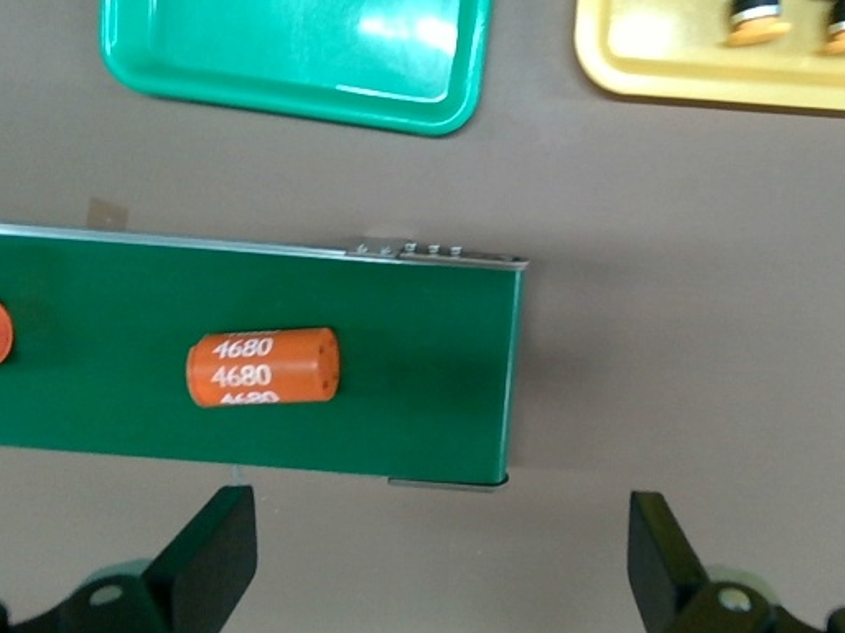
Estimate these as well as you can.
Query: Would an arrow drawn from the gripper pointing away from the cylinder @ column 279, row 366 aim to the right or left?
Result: right
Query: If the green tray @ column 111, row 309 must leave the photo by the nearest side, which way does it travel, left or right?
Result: left
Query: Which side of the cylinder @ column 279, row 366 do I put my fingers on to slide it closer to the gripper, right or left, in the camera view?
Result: left
